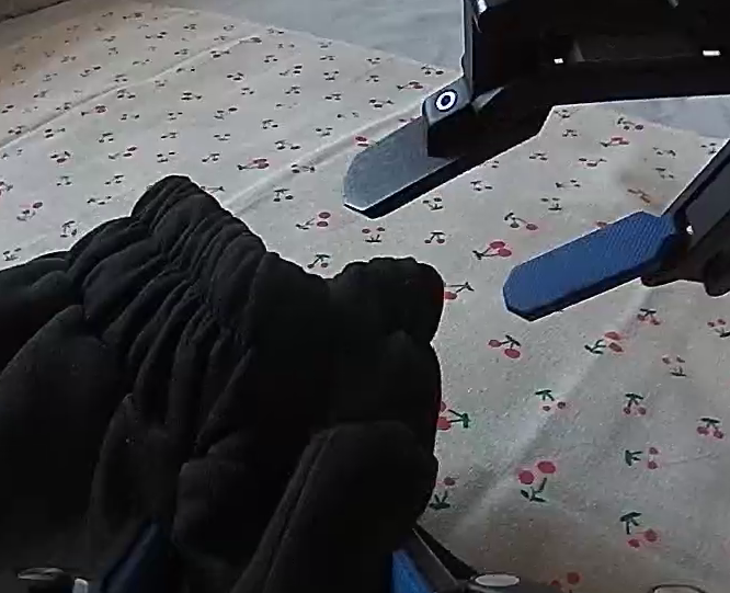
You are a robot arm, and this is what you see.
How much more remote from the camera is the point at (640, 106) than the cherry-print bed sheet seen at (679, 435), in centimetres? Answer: 24.6
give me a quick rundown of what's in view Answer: A bulky black fabric item with gathered, elastic-looking folds fills the left side, resting on a pale cloth with small red and green cherry prints. Two gripper fingers with dark arms reach in from the upper right, the upper one greyish and the lower one blue. More dark and blue hardware shows along the bottom edge.
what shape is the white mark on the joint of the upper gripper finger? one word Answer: Ring
